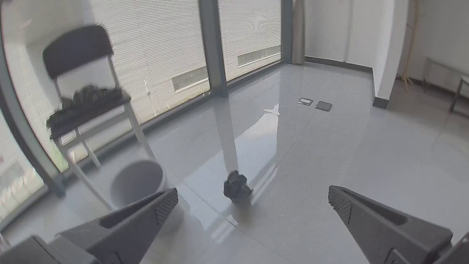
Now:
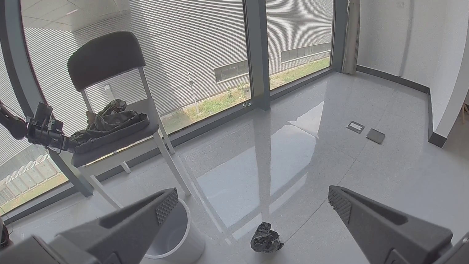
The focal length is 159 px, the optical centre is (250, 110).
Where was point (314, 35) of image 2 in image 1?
[265, 35]
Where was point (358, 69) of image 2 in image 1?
[307, 60]
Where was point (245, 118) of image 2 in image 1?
[206, 106]
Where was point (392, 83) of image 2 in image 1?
[338, 68]
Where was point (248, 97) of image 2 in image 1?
[207, 88]
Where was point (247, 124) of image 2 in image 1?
[209, 111]
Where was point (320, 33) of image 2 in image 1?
[270, 33]
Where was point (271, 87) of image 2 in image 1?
[228, 79]
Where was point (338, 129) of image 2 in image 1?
[290, 104]
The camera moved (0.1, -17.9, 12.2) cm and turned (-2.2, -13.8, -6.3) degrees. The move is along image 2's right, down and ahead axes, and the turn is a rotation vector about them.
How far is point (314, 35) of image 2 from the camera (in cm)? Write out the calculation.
Match in image 1: (265, 35)
Lens distortion: too large to triangulate
Estimated depth ≈ 172.3 cm
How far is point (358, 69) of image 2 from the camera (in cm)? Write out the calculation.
Match in image 1: (307, 60)
Lens distortion: too large to triangulate
Estimated depth ≈ 214.3 cm
